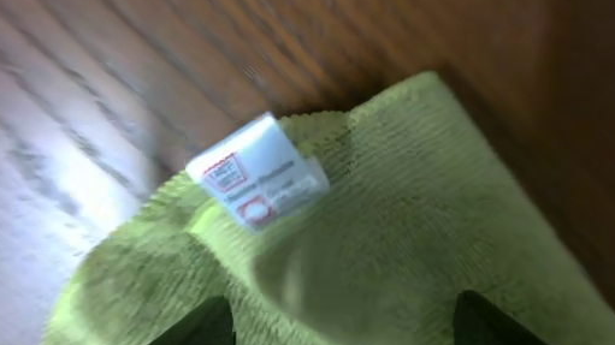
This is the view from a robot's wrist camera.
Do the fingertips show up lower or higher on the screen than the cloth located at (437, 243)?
In the 2D image, the fingertips appear lower than the cloth located at (437, 243).

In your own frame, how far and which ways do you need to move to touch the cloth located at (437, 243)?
About 2.9cm to the right, 0.8cm up and 2.3cm forward.

